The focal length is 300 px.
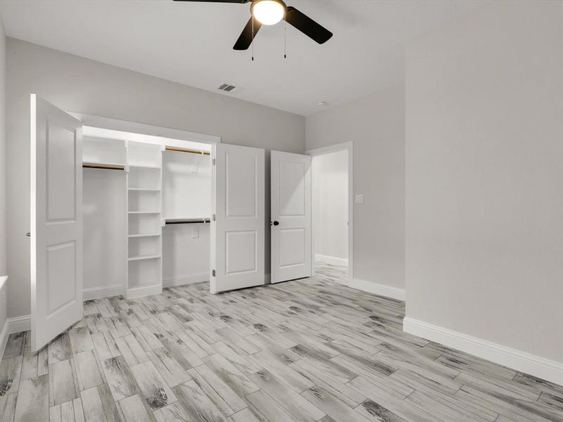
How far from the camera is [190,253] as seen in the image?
4750mm

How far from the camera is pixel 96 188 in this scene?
3.96 meters

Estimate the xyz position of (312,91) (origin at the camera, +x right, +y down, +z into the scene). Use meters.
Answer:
(0.44, -1.69, 4.17)

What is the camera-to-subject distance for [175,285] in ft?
15.0

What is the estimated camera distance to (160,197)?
13.9 ft

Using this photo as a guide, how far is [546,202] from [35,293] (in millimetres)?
3968

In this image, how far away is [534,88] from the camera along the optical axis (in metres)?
2.16

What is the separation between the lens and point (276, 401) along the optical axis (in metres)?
1.82

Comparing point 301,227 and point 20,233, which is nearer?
point 20,233

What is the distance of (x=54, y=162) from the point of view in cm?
269

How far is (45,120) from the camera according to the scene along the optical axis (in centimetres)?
255

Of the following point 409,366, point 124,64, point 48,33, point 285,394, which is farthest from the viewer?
point 124,64

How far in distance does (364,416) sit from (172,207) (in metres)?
3.88

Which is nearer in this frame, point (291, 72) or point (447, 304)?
point (447, 304)

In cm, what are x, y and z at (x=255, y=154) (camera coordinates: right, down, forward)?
(-40, -87, 453)

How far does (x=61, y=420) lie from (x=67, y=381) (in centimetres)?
46

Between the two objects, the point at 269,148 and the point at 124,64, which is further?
the point at 269,148

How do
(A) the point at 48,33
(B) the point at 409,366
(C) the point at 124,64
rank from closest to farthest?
(B) the point at 409,366, (A) the point at 48,33, (C) the point at 124,64

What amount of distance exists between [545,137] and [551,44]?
2.13 feet

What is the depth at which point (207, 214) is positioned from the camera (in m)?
4.98

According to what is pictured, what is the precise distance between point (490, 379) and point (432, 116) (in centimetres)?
215

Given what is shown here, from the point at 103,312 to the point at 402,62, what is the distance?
14.6 ft

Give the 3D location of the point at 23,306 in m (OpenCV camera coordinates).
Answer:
(-2.53, 0.93, 2.91)
